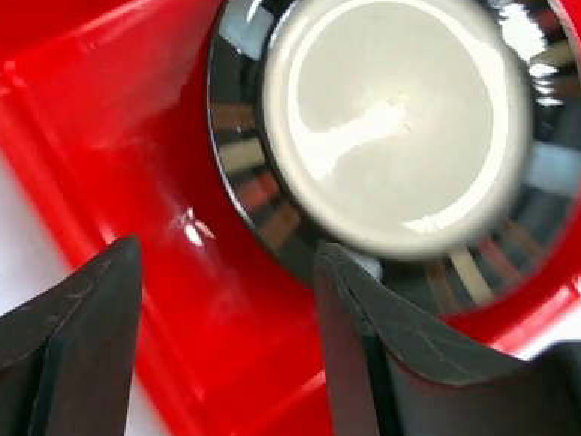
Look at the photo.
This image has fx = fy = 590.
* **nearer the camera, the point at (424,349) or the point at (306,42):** the point at (424,349)
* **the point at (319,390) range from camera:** 35.4 centimeters
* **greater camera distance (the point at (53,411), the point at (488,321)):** the point at (488,321)
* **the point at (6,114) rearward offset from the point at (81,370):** 15.7 centimeters
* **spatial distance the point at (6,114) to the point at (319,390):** 23.0 centimeters
